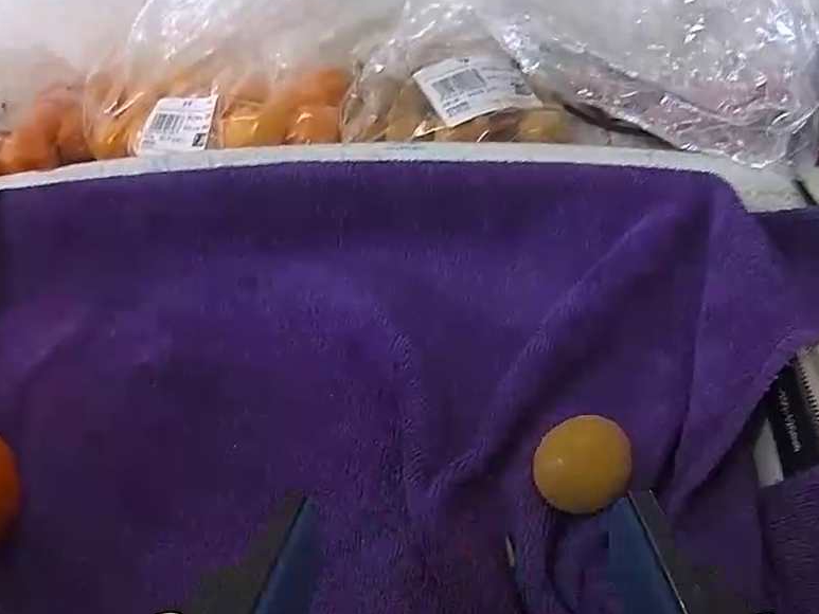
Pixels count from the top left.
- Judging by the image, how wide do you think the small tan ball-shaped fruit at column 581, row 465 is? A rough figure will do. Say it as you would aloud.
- Twenty-three millimetres
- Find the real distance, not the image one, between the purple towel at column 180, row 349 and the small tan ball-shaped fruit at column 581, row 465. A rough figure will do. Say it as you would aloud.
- One hundred forty-five millimetres
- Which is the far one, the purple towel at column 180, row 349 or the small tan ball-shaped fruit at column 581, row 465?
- The purple towel
